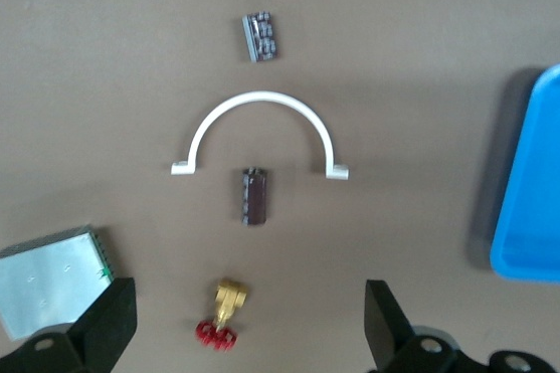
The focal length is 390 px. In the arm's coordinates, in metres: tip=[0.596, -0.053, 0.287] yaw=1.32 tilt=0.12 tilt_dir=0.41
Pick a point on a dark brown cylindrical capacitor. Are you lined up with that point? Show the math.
Dark brown cylindrical capacitor: pixel (254, 176)
Spot straight below the gripper: (246, 160)
Gap right in the picture ~ 0.009 m
Gap up in the picture ~ -0.014 m
Picture right, in the arm's axes = (cos(yaw), sin(yaw)) = (cos(1.32), sin(1.32)) = (0.248, 0.969)
Picture up, in the arm's axes = (-sin(yaw), cos(yaw)) = (-0.969, 0.248)
Move = gap right * picture right + gap up * picture up = 0.009 * (0.248, 0.969) + (-0.014) * (-0.969, 0.248) = (0.016, 0.005) m
Goal = tip + move = (0.596, -0.053) + (0.016, 0.005) = (0.612, -0.048) m
Length of the move = sqrt(0.016**2 + 0.005**2) = 0.017 m
Lined up (within 0.02 m)? 0.017 < 0.02, so yes
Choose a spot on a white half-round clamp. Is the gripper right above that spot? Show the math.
White half-round clamp: pixel (335, 171)
Spot straight below the gripper: (246, 160)
Gap right in the picture ~ 0.099 m
Gap up in the picture ~ -0.011 m
Picture right, in the arm's axes = (cos(yaw), sin(yaw)) = (cos(1.32), sin(1.32)) = (0.248, 0.969)
Picture up, in the arm's axes = (-sin(yaw), cos(yaw)) = (-0.969, 0.248)
Move = gap right * picture right + gap up * picture up = 0.099 * (0.248, 0.969) + (-0.011) * (-0.969, 0.248) = (0.035, 0.093) m
Goal = tip + move = (0.596, -0.053) + (0.035, 0.093) = (0.631, 0.040) m
Length of the move = sqrt(0.035**2 + 0.093**2) = 0.099 m
Lined up (within 0.02 m)? 0.099 >= 0.02, so no
